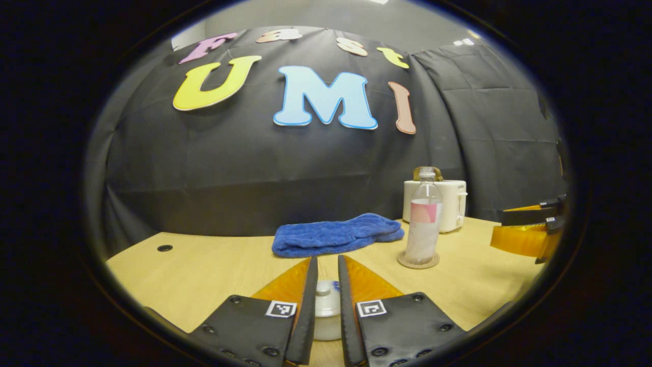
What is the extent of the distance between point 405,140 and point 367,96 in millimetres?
262

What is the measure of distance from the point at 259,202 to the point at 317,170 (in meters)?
0.206

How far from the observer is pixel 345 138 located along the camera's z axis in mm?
513

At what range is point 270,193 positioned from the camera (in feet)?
1.487

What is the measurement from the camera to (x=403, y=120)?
1.967 feet

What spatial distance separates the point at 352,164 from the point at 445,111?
26.41 inches

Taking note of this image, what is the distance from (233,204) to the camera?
1.383 feet

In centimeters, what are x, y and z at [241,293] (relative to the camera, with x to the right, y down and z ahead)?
(-13.1, 18.3, 17.5)

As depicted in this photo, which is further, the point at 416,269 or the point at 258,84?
the point at 258,84

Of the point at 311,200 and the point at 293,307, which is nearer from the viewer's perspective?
the point at 293,307

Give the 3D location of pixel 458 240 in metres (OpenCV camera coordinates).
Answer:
(0.338, 0.152, 0.296)

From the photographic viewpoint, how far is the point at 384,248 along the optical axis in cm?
34.8

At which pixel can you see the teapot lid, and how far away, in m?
[326, 293], 0.087 m

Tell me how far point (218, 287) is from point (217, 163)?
1.239 feet

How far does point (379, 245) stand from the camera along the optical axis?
14.64 inches

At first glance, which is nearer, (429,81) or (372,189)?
(372,189)

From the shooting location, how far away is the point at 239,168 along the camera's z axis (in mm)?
421

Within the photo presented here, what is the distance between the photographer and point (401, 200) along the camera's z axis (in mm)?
592
